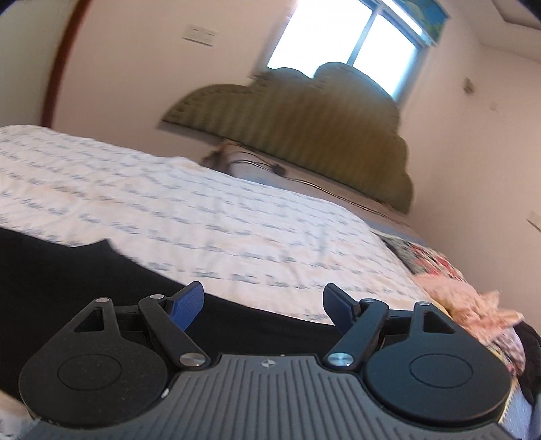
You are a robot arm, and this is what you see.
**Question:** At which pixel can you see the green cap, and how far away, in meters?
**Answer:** This photo doesn't show any green cap.

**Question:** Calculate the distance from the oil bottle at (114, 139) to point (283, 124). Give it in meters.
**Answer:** I don't see an oil bottle.

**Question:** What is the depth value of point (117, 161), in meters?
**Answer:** 0.50 meters

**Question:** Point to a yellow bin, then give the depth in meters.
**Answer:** I don't see any yellow bin in this image.

